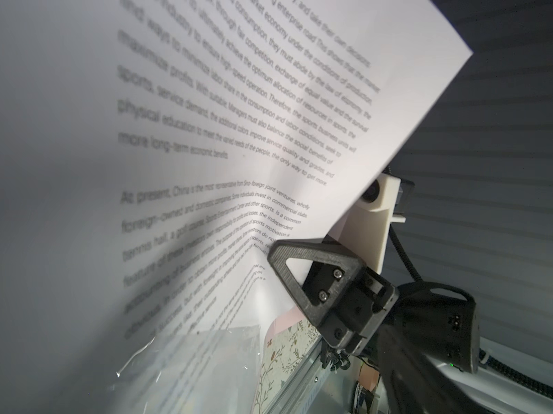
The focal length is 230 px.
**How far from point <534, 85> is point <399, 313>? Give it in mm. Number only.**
639

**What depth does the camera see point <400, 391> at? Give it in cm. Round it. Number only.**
8

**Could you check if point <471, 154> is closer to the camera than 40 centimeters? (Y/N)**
N

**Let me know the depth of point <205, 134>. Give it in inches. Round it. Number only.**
3

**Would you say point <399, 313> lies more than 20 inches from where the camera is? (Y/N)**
N

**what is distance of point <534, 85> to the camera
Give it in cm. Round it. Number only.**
53

